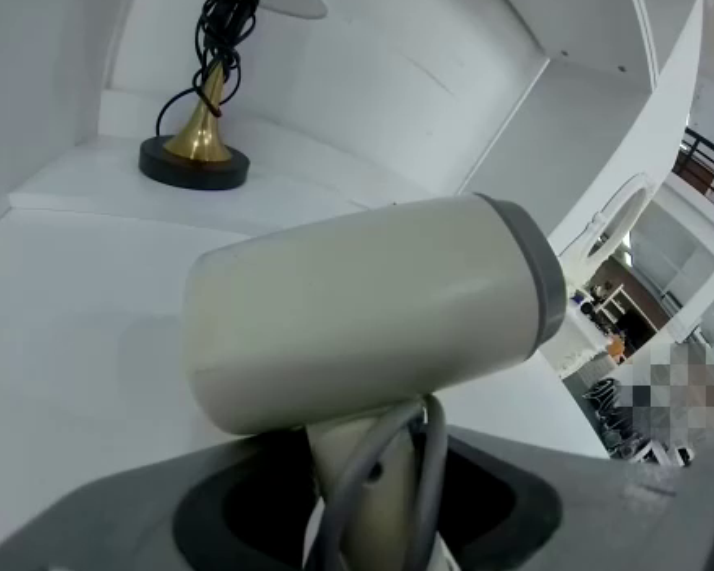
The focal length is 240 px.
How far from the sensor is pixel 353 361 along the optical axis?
6.0 cm

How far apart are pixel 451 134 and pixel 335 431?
565mm

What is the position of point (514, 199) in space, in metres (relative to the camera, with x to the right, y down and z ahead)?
(0.314, -0.179, 0.429)

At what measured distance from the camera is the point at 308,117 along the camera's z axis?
0.358 m

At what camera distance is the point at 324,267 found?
2.52 inches

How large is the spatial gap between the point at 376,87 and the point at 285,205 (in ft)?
0.884

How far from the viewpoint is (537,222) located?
38.8 cm

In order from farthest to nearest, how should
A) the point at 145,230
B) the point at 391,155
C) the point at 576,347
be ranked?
1. the point at 576,347
2. the point at 391,155
3. the point at 145,230

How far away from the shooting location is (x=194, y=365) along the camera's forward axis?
60 mm

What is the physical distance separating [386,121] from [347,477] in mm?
495

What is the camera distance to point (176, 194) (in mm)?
208

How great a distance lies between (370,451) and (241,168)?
1.041 feet

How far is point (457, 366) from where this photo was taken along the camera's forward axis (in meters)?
0.066

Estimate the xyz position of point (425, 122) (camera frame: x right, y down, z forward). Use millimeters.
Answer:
(129, -317, 421)

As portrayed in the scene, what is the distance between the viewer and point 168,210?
7.51 inches

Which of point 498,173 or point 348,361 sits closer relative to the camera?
point 348,361

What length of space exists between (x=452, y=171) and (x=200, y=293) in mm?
583

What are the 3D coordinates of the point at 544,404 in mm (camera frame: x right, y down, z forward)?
(245, 152, 249)

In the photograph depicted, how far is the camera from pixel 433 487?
0.056 meters

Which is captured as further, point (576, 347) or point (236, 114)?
point (576, 347)

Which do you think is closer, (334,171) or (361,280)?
(361,280)

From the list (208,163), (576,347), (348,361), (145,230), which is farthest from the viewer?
(576,347)

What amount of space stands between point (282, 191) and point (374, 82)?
248 mm
